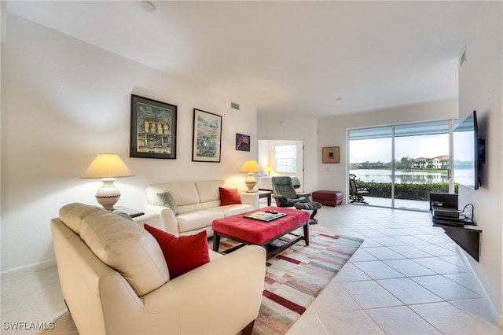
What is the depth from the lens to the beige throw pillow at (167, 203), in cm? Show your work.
Opposite edges: (167, 191), (175, 215)
Physical size across the view ≈ 35.4 cm
Size in the image = √((175 - 167)² + (215 - 191)²) = 25 px
Focal length ≈ 210 px
Distance from the camera = focal length · physical size / size in the image = 210 · 35.4 / 25 = 297.4 cm
